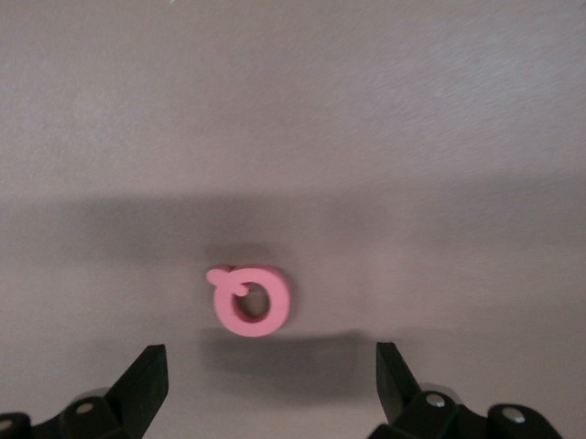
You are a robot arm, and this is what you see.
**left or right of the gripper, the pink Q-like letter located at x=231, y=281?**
left

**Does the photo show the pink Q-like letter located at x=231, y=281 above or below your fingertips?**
above

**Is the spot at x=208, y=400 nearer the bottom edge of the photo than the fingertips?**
yes

